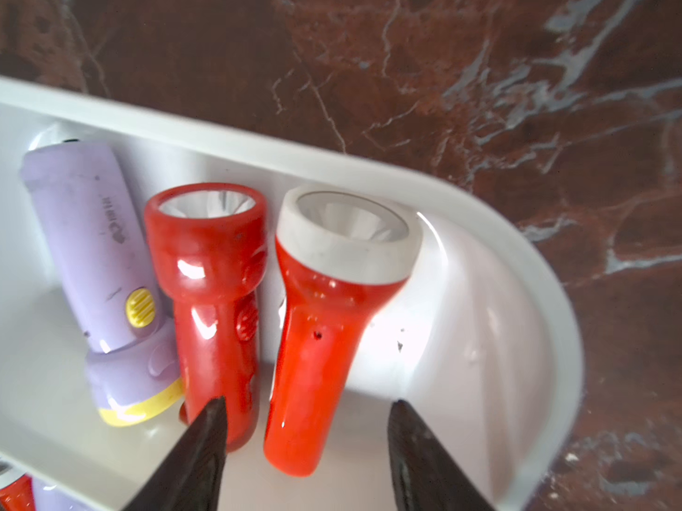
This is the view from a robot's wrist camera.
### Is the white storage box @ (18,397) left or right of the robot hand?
It's left for the white storage box @ (18,397).

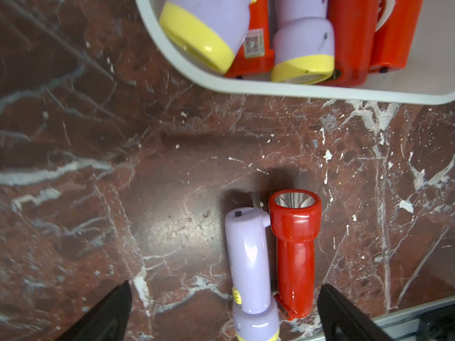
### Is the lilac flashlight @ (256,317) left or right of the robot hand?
It's right for the lilac flashlight @ (256,317).

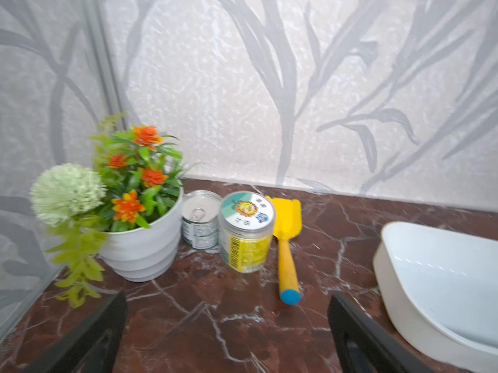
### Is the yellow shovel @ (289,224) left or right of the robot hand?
It's right for the yellow shovel @ (289,224).

